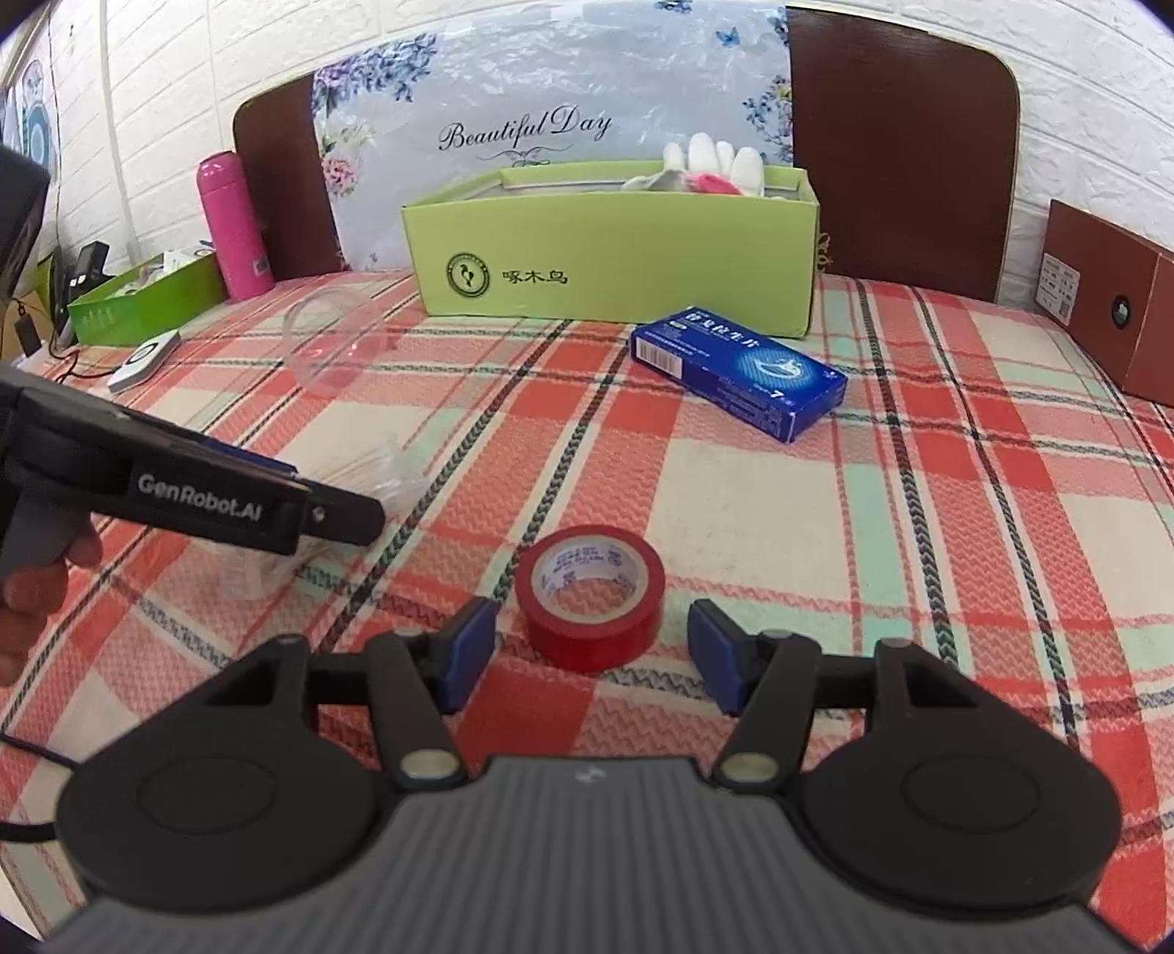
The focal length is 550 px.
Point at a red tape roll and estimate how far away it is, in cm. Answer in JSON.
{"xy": [585, 643], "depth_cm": 15.1}
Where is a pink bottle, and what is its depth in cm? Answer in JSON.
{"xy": [221, 187], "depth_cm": 46.9}
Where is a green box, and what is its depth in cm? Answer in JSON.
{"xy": [552, 240], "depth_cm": 32.5}
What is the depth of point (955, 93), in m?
0.29
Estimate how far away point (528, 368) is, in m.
0.31
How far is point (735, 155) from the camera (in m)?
0.37
